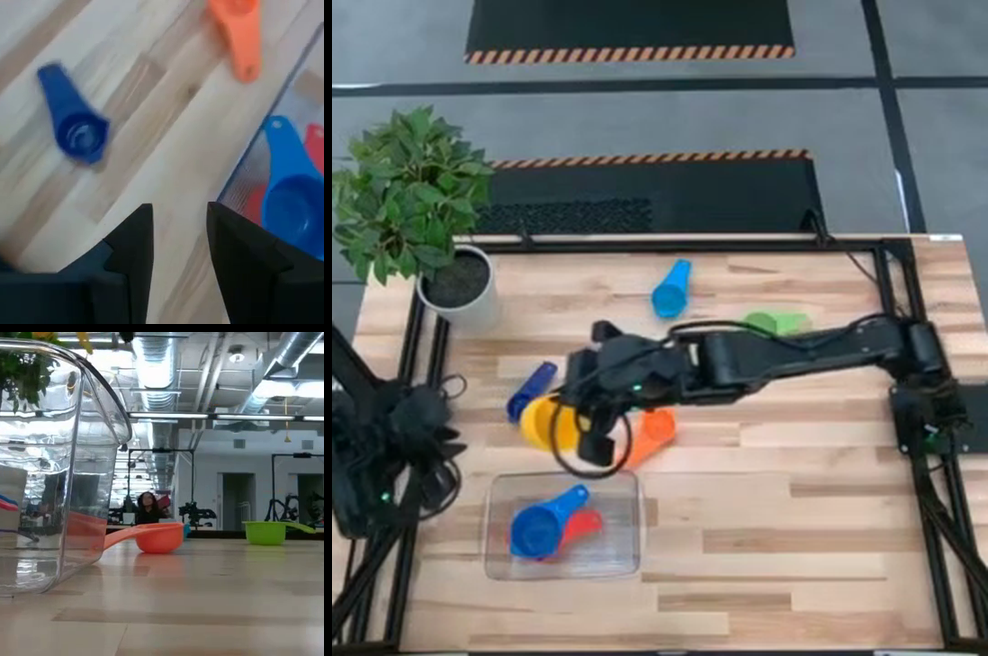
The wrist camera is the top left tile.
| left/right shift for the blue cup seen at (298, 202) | 14 cm to the right |
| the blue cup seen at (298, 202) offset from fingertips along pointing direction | 18 cm |
